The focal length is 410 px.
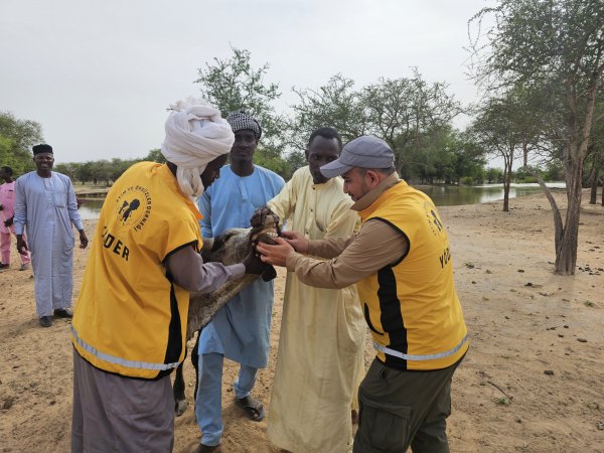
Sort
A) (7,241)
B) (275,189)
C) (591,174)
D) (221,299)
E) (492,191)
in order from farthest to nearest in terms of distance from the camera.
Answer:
1. (492,191)
2. (591,174)
3. (7,241)
4. (275,189)
5. (221,299)

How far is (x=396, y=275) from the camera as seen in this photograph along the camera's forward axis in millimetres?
1855

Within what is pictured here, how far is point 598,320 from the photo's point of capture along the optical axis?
5.19 meters

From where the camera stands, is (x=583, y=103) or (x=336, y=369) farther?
(x=583, y=103)

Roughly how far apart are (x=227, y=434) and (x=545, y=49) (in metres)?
7.14

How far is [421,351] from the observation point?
187cm

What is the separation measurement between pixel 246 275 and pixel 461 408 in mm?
2188

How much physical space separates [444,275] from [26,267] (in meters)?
8.94

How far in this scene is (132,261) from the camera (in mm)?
1573

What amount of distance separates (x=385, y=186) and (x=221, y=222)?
1.34 metres

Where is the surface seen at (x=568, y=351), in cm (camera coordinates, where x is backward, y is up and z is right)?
(-434, -133, 282)

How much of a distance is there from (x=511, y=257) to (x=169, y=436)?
30.5ft

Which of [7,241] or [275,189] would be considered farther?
[7,241]

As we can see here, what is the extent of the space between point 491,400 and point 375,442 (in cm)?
205

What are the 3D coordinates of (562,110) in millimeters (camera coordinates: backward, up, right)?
(-6949, 1975, 4421)

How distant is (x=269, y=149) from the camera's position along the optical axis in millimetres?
24266

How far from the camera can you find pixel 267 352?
2965 millimetres

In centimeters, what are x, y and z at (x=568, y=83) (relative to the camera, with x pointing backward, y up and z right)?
(-662, 232, 431)

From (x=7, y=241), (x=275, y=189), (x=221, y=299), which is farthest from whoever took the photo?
(x=7, y=241)

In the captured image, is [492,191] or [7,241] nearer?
[7,241]

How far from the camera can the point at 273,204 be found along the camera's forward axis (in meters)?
2.71

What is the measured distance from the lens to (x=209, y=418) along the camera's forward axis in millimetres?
2676

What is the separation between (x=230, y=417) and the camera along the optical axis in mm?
3152
